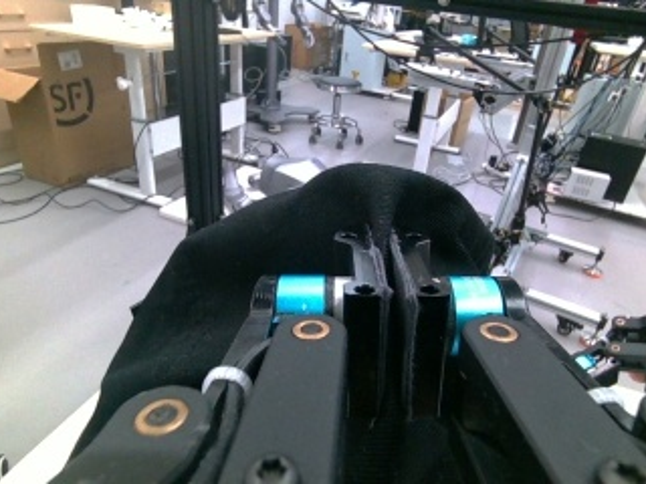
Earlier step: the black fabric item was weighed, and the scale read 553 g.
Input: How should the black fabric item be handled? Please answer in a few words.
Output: Grip it gently, avoiding snags.
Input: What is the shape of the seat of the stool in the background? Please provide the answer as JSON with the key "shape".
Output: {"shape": "round"}
Input: Taking the cardboard box at column 67, row 111 as the closer one, how much farther is the point at column 289, row 101?
Output: around 6.0 feet
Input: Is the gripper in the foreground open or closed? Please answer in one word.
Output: Closed
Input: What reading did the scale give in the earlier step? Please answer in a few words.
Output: The scale read 553 g.
